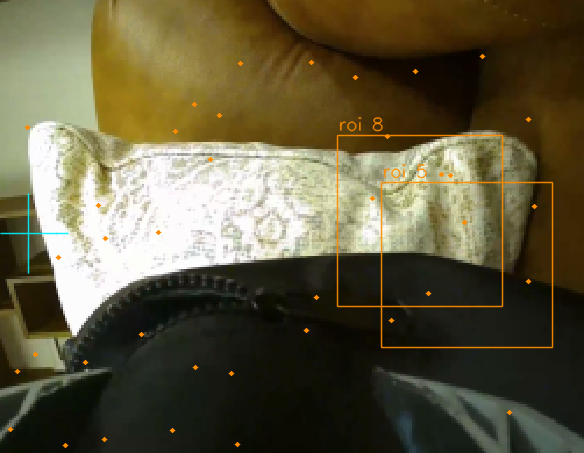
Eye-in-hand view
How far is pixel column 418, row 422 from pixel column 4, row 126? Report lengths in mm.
The straight-line distance between pixel column 418, row 422 and pixel column 4, row 126 is 1814 millimetres.
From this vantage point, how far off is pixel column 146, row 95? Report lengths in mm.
Seen from the camera, pixel column 146, row 95 lies at a depth of 495 millimetres.
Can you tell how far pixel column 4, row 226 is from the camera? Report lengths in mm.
The camera depth at pixel column 4, row 226 is 1506 millimetres.
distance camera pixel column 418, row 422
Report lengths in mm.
Looking through the camera, pixel column 418, row 422 is about 88 millimetres away.
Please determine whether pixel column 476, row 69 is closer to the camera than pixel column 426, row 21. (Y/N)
N
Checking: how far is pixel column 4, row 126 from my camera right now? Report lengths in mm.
From the viewpoint of this photo, pixel column 4, row 126 is 1418 millimetres away.
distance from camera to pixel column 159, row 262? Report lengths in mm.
The distance from the camera to pixel column 159, row 262 is 268 millimetres.
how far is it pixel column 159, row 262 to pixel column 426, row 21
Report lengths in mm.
The distance of pixel column 159, row 262 from pixel column 426, row 21 is about 224 millimetres.
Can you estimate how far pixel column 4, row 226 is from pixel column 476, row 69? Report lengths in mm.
The distance separating pixel column 476, row 69 and pixel column 4, row 226 is roughly 1773 millimetres.
